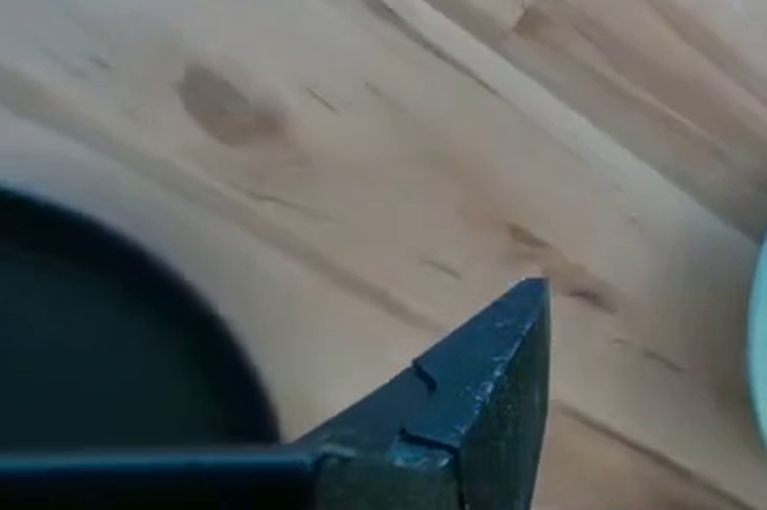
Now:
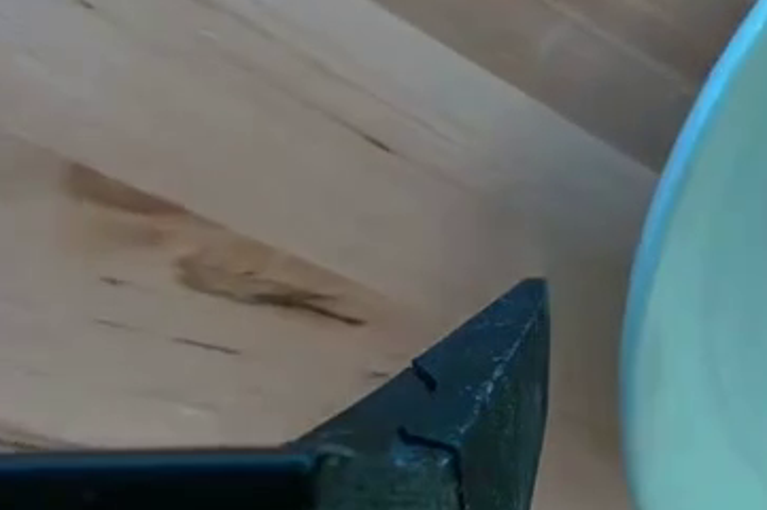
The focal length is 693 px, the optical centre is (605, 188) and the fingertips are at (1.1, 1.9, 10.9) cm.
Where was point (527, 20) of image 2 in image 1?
[699, 167]
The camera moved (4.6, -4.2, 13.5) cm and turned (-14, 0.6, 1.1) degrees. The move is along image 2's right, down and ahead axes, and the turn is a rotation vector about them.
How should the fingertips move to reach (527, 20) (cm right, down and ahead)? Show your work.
Same point in image 1: (699, 167)
Lens distortion: small
Corrected for the turn = (699, 167) rotated by (14, -0.6, -1.1) degrees = (693, -9)
Disparity in x = 693 - 527 = 166 px
Pixels from centre = 693 - 605 = 88 px
Depth = (focal length · move right - pixels from centre · move ahead) / disparity = (693 · 4.6 - 88 · 13.5) / 166 = (3187.8 - 1188) / 166 = 1999.8 / 166 = 12.0 cm
Right of the camera = (x - centre x) · depth / focal length = (527 - 605) · 12.0 / 693 = -1.4 cm
Down from the camera = (y - centre y) · depth / focal length = (20 - 188) · 12.0 / 693 = -2.9 cm
From the fingertips = (right, down, depth) - fingertips = (-1.4, -2.9, 12.0) - (1.1, 1.9, 10.9) = (-2.5, -4.8, 1.1) cm
Between the fingers? no
